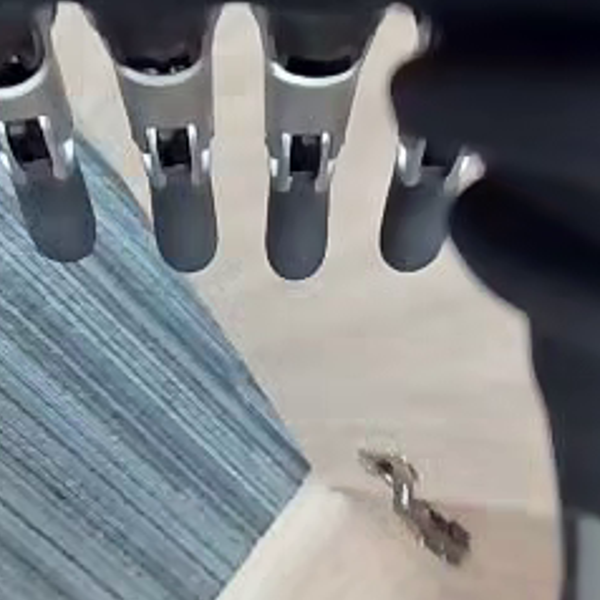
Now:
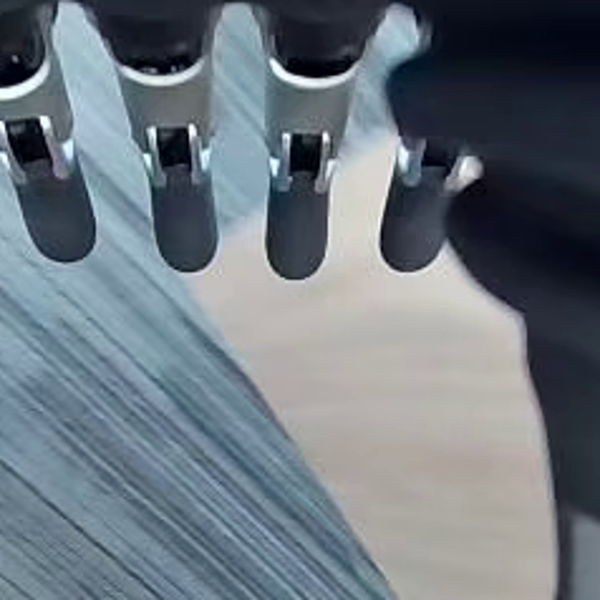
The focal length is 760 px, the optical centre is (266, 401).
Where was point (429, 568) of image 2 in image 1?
[289, 354]
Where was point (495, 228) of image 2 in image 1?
on the gripper
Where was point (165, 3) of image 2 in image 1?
on the gripper
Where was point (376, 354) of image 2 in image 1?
hidden
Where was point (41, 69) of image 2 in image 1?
on the gripper
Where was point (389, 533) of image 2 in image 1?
[249, 321]
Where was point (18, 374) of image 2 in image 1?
out of view
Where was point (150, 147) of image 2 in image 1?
on the gripper
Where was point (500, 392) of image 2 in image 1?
hidden
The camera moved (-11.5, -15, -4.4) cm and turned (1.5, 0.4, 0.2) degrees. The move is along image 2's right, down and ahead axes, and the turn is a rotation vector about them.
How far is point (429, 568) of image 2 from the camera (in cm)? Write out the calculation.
Same point in image 1: (289, 354)
Lens distortion: small
With the camera's turn undone = (289, 354) rotated by (-1.5, -0.4, -0.2) degrees = (284, 374)
Shift in y = 374 − 568 = -194 px
Pixels from centre = 374 − 401 = -27 px
Depth = (focal length × move down − pixels from centre × move ahead) / shift = (760 × (-15) − (-27) × (-4.4)) / (-194) = (-11400 − 118.8) / (-194) = -11518.8 / (-194) = 59.4 cm
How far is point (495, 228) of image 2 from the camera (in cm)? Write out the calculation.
Same point in image 1: it moves with the camera, so can't triangulate
Estimated depth ≈ 5.3 cm
